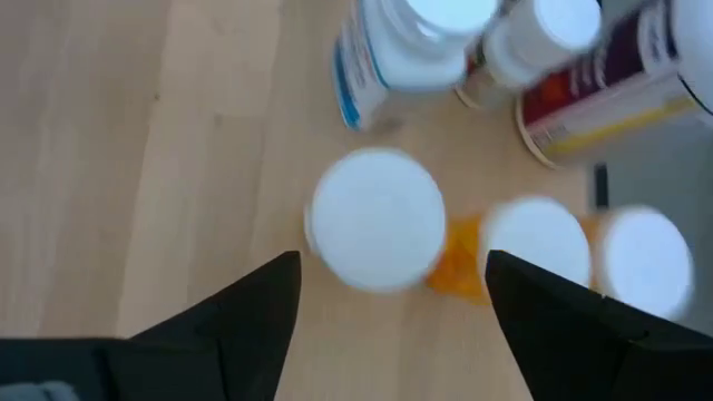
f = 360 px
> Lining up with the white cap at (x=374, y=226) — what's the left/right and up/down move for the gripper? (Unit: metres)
left: 0.005 m; up: 0.006 m
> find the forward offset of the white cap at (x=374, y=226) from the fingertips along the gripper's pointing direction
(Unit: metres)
0.014 m
